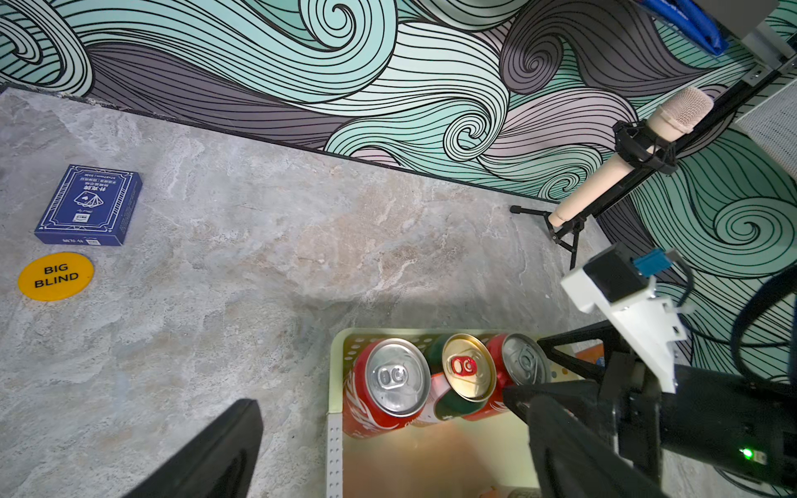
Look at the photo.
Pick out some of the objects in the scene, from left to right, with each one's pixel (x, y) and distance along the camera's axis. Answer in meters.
blue playing card box: [89, 206], 0.293 m
red soda can: [387, 386], 0.209 m
white plastic basket: [459, 457], 0.307 m
green soda can: [463, 371], 0.236 m
red soda can: [518, 359], 0.262 m
black tripod stand: [629, 144], 0.371 m
beige microphone: [678, 116], 0.347 m

